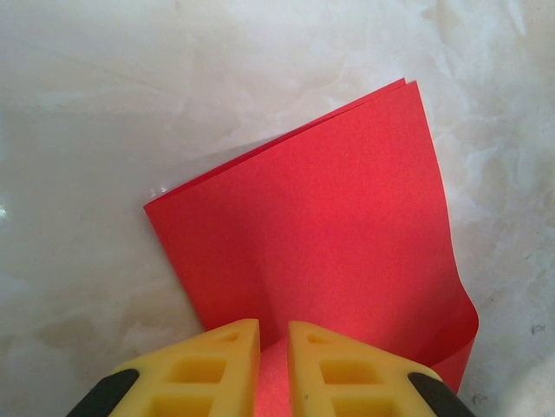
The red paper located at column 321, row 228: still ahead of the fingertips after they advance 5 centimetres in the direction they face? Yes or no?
no
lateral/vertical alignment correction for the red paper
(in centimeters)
1.4 centimetres right and 2.3 centimetres up.
